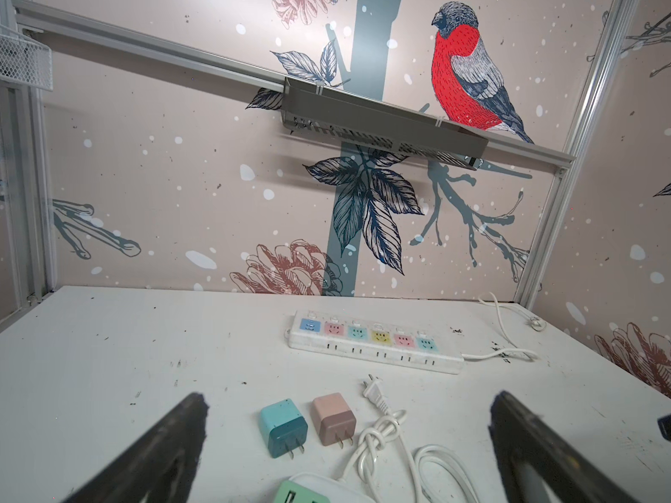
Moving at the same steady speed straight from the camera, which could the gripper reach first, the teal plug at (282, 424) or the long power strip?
The teal plug

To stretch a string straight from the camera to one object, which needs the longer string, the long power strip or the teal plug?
The long power strip

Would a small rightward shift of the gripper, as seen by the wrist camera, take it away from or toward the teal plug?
Away from

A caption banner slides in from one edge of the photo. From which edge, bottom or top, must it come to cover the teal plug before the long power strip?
Bottom

